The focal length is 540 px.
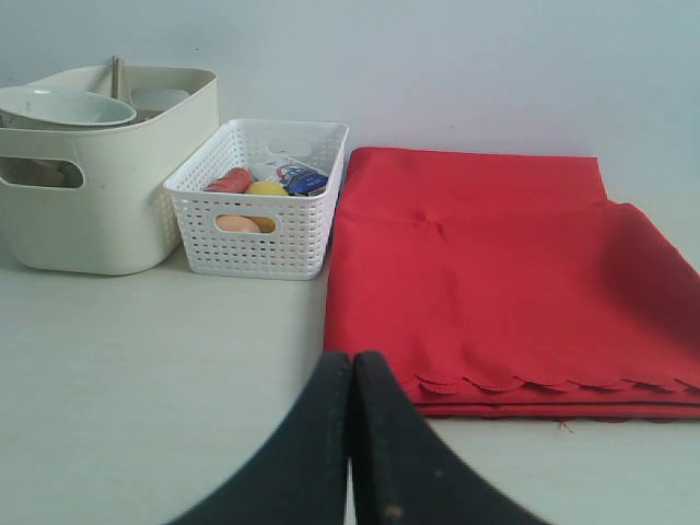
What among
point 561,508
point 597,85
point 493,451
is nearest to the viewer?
point 561,508

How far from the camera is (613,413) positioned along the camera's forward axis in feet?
1.177

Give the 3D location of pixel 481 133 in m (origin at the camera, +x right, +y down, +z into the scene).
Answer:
(0.162, -0.129, 0.652)

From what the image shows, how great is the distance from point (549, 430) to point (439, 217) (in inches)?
10.75

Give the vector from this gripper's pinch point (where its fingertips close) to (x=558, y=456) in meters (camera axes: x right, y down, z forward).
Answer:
(0.127, 0.098, 0.213)

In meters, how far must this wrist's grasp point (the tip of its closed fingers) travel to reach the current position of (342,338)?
0.293

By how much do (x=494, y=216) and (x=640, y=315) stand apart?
0.185m

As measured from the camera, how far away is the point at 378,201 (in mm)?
589

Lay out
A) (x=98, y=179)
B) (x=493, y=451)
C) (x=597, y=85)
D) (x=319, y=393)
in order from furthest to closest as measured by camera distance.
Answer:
(x=597, y=85) → (x=98, y=179) → (x=493, y=451) → (x=319, y=393)

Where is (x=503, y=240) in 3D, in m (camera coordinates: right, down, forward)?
(0.156, -0.001, 0.542)

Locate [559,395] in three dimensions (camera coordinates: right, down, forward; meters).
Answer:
(0.139, 0.102, 0.358)

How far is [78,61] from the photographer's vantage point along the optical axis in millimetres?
641

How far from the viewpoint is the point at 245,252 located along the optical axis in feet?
1.602

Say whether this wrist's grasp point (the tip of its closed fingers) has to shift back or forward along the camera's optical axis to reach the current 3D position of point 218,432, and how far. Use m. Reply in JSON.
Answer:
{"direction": "forward", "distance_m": 0.224}

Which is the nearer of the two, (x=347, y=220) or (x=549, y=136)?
(x=347, y=220)

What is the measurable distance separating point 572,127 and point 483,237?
206 mm

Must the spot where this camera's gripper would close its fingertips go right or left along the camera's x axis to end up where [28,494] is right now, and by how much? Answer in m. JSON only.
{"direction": "left", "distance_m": 0.180}

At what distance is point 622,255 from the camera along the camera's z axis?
497 millimetres

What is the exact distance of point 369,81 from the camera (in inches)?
24.73

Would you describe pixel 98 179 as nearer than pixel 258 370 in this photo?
No

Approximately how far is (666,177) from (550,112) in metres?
0.174

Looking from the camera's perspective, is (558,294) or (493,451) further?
(558,294)

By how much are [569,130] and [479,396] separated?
1.336 feet

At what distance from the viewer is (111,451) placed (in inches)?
13.04

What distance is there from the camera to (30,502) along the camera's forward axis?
11.75 inches

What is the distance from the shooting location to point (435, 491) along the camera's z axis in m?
0.068

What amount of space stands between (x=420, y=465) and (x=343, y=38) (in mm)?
590
